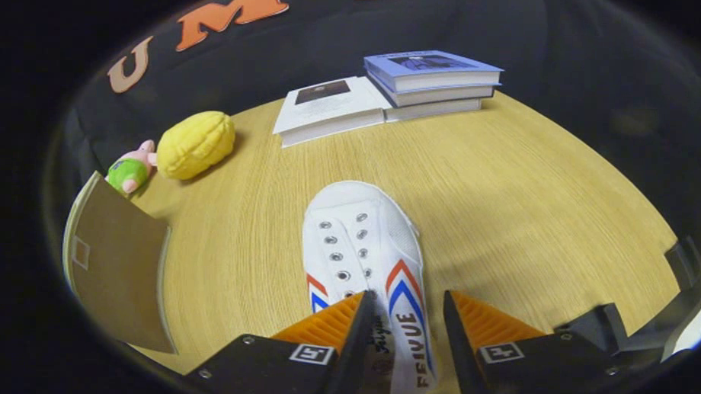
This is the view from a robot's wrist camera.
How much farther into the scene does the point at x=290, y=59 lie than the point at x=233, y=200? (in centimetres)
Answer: Along the optical axis, the point at x=290, y=59 is offset behind the point at x=233, y=200 by 28.8 cm.
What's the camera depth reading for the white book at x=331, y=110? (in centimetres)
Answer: The depth at the white book at x=331, y=110 is 36.6 cm.
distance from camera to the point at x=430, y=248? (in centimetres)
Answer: The depth of the point at x=430, y=248 is 19.1 cm.
